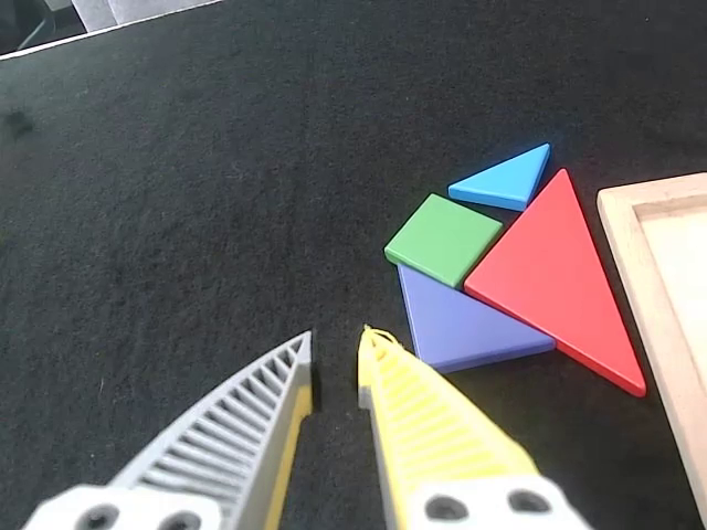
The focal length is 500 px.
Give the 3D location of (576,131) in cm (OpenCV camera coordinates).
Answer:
(10.7, -5.8, 23.0)

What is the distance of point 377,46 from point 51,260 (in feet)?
0.73

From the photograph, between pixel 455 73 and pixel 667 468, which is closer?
pixel 667 468

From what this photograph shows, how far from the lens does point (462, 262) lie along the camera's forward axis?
0.644 ft

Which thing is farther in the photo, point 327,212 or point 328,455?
point 327,212

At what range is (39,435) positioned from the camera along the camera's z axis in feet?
0.72

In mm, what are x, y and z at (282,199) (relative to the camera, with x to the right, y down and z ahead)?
(-30, -30, 256)

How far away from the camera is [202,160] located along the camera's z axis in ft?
0.95

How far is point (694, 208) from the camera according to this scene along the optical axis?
0.620 feet

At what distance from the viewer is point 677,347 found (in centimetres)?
16.4

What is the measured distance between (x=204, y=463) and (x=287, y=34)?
0.31 metres

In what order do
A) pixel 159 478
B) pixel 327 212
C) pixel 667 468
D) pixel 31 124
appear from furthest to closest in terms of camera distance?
pixel 31 124 → pixel 327 212 → pixel 667 468 → pixel 159 478

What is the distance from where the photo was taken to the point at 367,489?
17.2cm

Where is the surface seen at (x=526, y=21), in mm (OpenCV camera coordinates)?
(103, -132, 281)

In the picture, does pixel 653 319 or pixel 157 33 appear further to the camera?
pixel 157 33

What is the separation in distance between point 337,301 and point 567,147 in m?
0.12

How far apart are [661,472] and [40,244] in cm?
30.7

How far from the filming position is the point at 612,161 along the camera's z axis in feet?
0.71

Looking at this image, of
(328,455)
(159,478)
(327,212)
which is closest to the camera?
(159,478)

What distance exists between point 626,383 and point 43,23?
63.1 cm

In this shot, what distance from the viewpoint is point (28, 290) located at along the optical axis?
26.8 cm

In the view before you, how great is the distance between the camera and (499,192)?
21.3 centimetres

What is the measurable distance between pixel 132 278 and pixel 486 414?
180 millimetres
